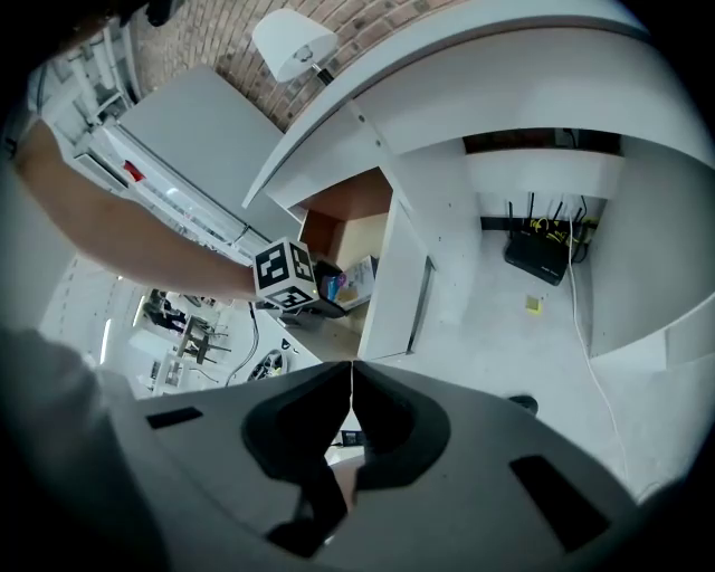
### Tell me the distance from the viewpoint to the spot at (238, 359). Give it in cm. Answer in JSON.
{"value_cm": 189.4}

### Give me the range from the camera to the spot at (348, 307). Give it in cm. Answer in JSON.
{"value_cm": 36.9}

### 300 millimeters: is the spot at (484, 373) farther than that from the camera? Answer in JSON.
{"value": true}

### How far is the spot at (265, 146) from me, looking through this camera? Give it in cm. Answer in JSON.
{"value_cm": 62.5}

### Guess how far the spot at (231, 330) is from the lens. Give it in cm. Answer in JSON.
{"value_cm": 240.6}

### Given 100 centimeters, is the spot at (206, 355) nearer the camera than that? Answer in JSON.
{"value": false}

